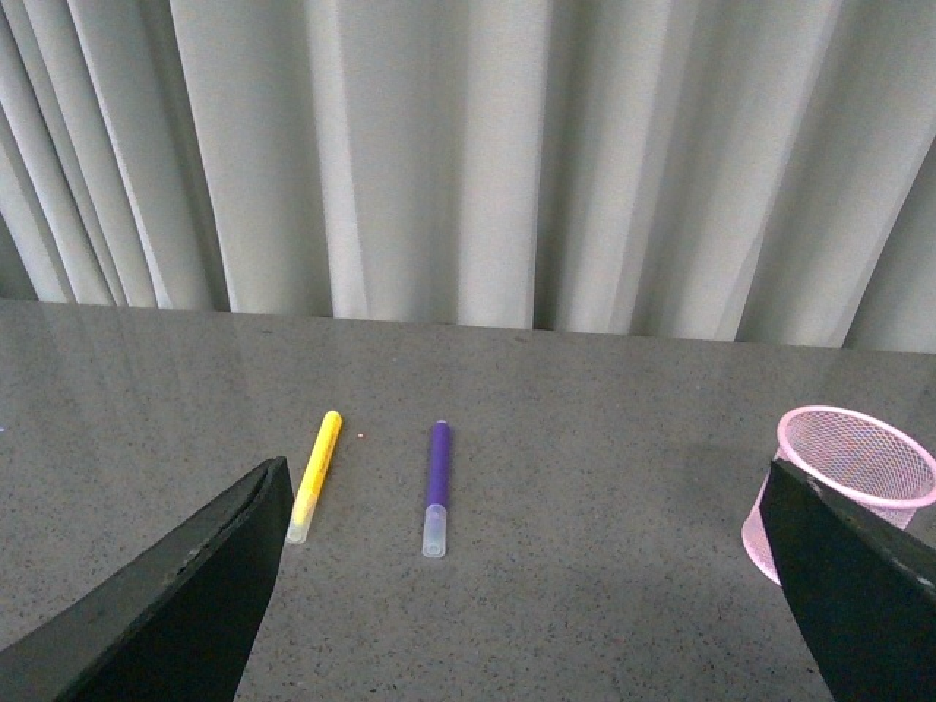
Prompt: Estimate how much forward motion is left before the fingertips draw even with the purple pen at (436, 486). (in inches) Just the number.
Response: 10.0

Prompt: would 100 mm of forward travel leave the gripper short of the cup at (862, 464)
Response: Yes

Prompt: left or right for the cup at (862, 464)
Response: right

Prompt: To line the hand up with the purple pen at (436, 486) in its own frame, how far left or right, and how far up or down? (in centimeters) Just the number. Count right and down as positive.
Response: [-3.2, 23.2]

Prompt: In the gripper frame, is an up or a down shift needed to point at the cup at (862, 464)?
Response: down

